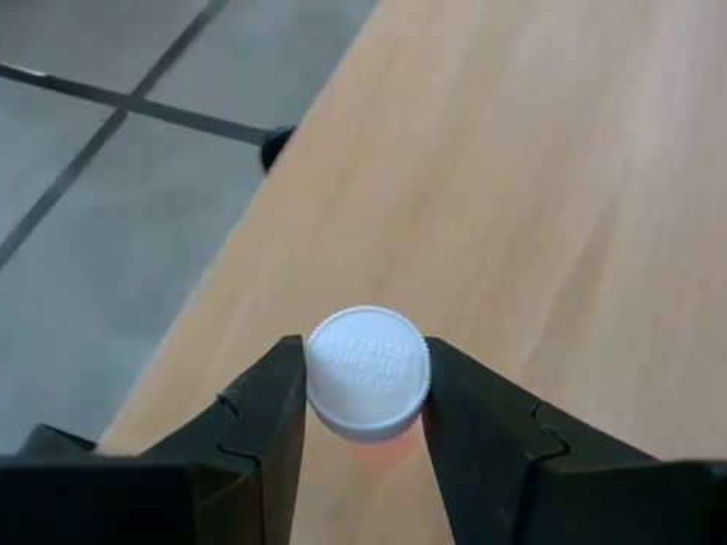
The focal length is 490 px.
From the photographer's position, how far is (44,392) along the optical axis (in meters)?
1.193

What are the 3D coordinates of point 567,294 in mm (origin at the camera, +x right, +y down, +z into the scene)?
(73, 8, 181)

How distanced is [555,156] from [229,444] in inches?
7.65

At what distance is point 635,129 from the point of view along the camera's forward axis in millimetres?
217

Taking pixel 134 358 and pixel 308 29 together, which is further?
pixel 308 29

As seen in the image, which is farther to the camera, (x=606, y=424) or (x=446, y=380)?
(x=606, y=424)

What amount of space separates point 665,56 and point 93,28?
7.670 feet

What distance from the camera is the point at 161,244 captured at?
54.72 inches

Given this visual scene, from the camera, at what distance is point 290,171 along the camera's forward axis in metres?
0.222

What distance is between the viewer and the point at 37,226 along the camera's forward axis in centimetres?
147.2

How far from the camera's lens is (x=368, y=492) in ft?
0.505

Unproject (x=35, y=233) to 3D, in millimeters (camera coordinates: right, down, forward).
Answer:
(-1030, -122, 1458)

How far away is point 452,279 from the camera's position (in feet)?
0.618

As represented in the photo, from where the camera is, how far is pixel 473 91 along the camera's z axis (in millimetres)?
236

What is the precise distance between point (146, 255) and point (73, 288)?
227mm

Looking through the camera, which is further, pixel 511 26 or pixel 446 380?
pixel 511 26

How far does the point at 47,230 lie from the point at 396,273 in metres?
1.623

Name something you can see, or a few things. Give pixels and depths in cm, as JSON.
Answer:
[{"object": "white cap", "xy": [367, 371], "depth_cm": 9.3}]
